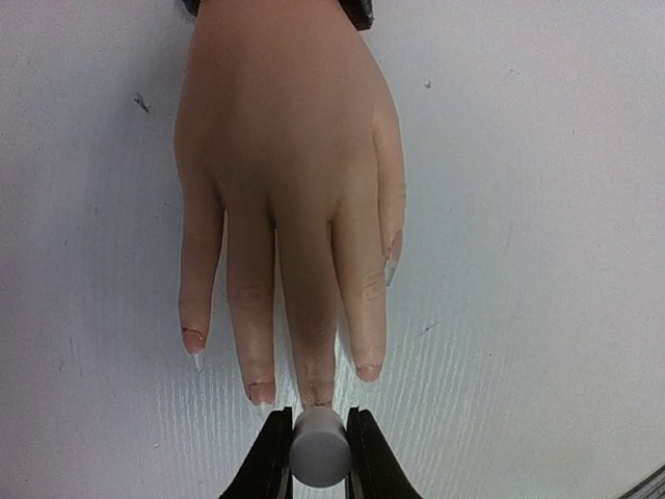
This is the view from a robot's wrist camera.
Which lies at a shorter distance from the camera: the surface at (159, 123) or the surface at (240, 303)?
Of the surface at (159, 123) and the surface at (240, 303), the lower depth value goes to the surface at (240, 303).
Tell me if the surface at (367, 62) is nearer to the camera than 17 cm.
Yes
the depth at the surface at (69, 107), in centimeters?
Looking through the camera, the surface at (69, 107) is about 12.3 cm away.
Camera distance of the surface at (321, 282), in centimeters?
From the lens, the surface at (321, 282) is about 11.5 cm away.
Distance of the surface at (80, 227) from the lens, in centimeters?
The range from the camera to the surface at (80, 227) is 12.7 cm.
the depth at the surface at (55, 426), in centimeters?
Along the camera's viewing axis, the surface at (55, 426) is 12.3 cm out.
